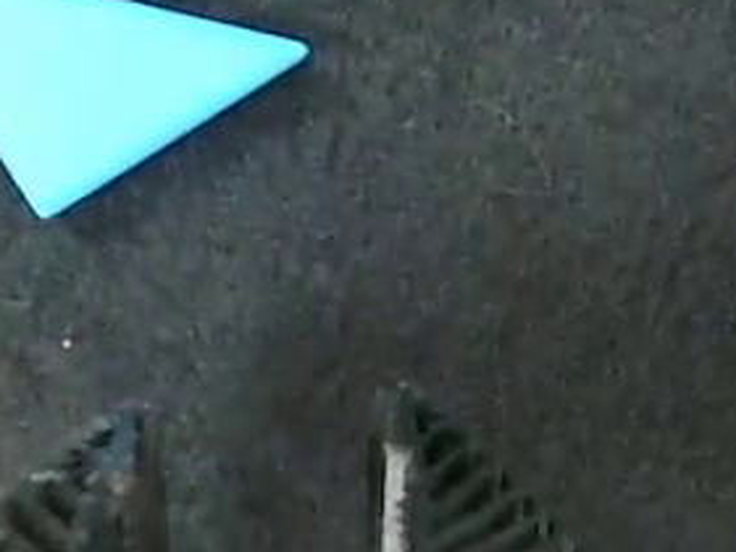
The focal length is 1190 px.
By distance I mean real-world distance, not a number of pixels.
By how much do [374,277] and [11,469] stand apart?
0.048 m

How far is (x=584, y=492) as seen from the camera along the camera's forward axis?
0.471 ft

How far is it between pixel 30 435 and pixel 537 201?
0.065 m

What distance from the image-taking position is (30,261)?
13.5 cm

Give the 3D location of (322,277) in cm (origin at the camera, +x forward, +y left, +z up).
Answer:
(13.8, 0.5, 0.0)

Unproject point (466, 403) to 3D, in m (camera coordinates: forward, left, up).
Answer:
(0.141, -0.011, -0.015)

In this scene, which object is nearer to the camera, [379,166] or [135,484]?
[135,484]

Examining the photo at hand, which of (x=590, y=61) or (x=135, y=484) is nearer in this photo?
(x=135, y=484)

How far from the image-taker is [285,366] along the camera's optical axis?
0.456 feet

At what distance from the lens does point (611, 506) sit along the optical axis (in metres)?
0.144

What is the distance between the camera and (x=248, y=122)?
0.136 meters

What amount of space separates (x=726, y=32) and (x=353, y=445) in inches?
2.49

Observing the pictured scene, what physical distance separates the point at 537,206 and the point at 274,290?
3.2 cm

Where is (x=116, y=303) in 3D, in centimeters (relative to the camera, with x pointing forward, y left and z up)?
(13.7, 2.9, -0.3)

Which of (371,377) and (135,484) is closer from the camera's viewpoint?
(135,484)

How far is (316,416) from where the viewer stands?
0.459 feet

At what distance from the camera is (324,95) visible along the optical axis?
0.136 m

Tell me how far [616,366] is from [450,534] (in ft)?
0.133

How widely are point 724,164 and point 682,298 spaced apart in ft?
0.052

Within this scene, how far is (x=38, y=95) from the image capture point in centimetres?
12.5

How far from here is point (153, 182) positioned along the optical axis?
136mm
